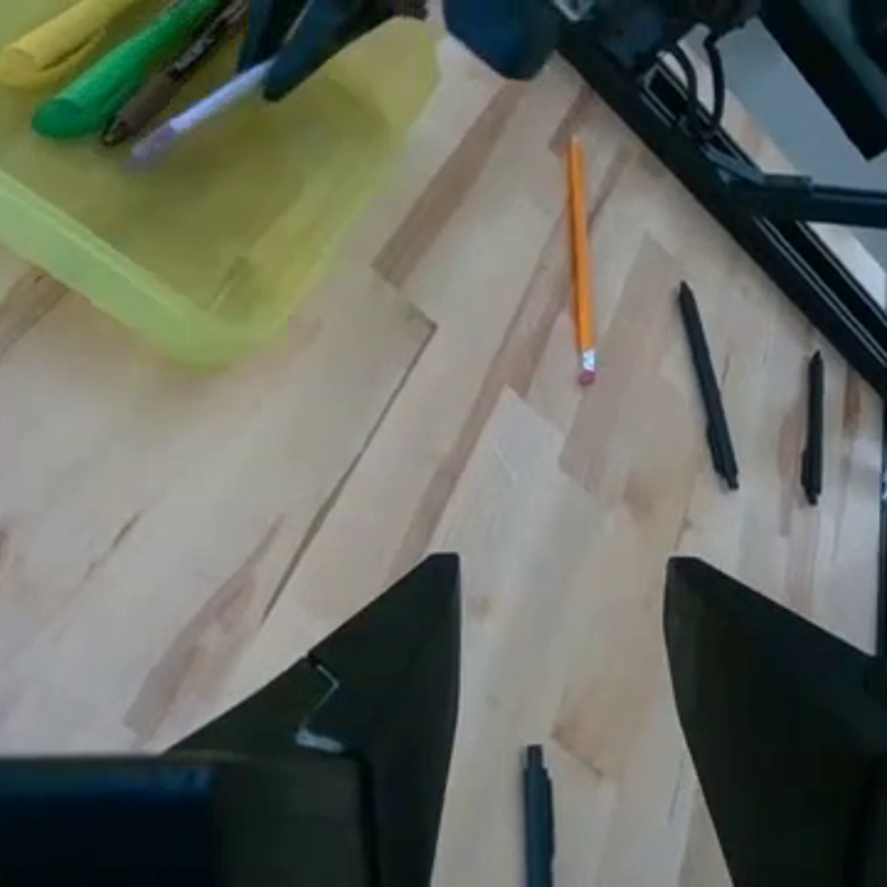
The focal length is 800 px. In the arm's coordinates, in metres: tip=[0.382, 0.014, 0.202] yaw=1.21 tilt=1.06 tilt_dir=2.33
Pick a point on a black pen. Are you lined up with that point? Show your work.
Black pen: pixel (538, 779)
Going straight down, the gripper lands at: (137, 780)
Error right in the image ≈ 0.152 m
Error up in the image ≈ 0.016 m
Image right, in the arm's axes = (cos(yaw), sin(yaw)) = (cos(1.21), sin(1.21)) = (0.353, 0.936)
Image up, in the arm's axes = (-sin(yaw), cos(yaw)) = (-0.936, 0.353)
Move = error right × image right + error up × image up = 0.152 × (0.353, 0.936) + 0.016 × (-0.936, 0.353) = (0.039, 0.148) m
Target = tip + move = (0.382, 0.014) + (0.039, 0.148) = (0.421, 0.162) m
Length of the move = √(0.039² + 0.148²) = 0.153 m
Lined up (within 0.02 m)? 0.153 ≥ 0.02, so no
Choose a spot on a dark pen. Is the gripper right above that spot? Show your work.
Dark pen: pixel (158, 87)
Going straight down, the gripper lands at: (137, 780)
Error right in the image ≈ -0.059 m (measured in the arm's xy plane; from this camera angle, the point appears right of the landing spot)
Error up in the image ≈ 0.258 m
Image right, in the arm's axes = (cos(yaw), sin(yaw)) = (cos(1.21), sin(1.21)) = (0.353, 0.936)
Image up, in the arm's axes = (-sin(yaw), cos(yaw)) = (-0.936, 0.353)
Move = error right × image right + error up × image up = -0.059 × (0.353, 0.936) + 0.258 × (-0.936, 0.353) = (-0.262, 0.036) m
Target = tip + move = (0.382, 0.014) + (-0.262, 0.036) = (0.120, 0.050) m
Length of the move = √((-0.262)² + 0.036²) = 0.264 m
Lined up (within 0.02 m)? 0.264 ≥ 0.02, so no
